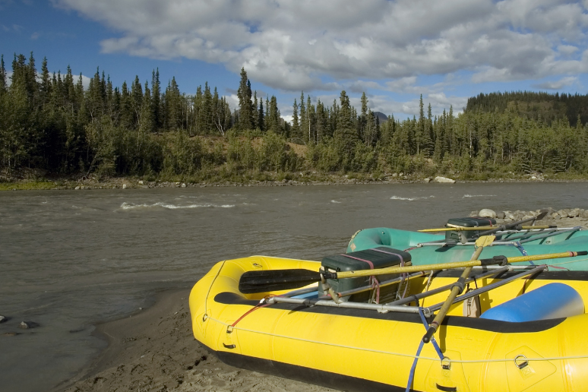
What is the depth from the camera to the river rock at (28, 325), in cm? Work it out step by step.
Opposite edges: (19, 324), (39, 324)
True size across the line of sight ≈ 27.1 cm
Size in pixels = 39 − 19 = 20 px
Focal length ≈ 430 px
Depth = focal length × true size ÷ size in pixels = 430 × 27.1 ÷ 20 = 582.6 cm
